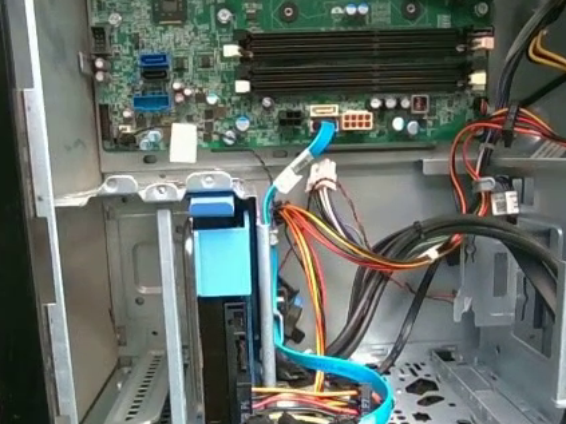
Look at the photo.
Based on this photo, what's the distance between point column 491, row 18 and point column 416, row 320, in m?
0.205 meters.

Now find how far point column 276, row 391 is from point column 46, row 10. I need it in m.
0.213 meters.

distance point column 404, row 367 and point column 296, row 150
I need it in m.
0.168 meters.

From the camera, how far is point column 404, row 367, in m?
0.366 meters.

How far into the scene is point column 46, row 10, counting from the camera, in m?
0.261 meters.

Tell me whether point column 167, row 270 is closer to the camera than point column 296, row 150. (Y/N)
Y.

